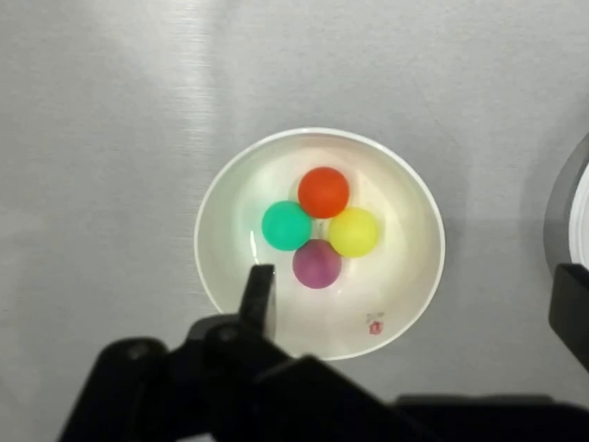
Prompt: Which image direction, left or right, takes a centred tool toward the white bowl at (408, 271)?
1: left 2: right
Response: 2

Prompt: For the white bowl at (408, 271) to come late in a sideways sweep across the picture, which side should the sweep start on, right or left?
1: right 2: left
Response: 2

